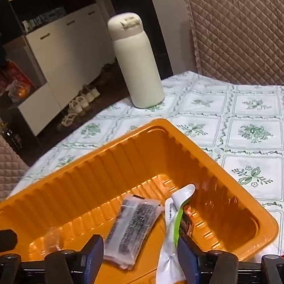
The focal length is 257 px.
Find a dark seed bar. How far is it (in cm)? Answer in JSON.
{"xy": [134, 227], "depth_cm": 26.9}
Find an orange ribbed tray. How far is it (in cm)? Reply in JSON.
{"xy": [90, 178], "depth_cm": 31.9}
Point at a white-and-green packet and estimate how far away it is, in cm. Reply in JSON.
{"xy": [173, 227], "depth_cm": 25.1}
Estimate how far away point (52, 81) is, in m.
2.099
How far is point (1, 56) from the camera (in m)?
1.727
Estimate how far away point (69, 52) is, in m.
2.225
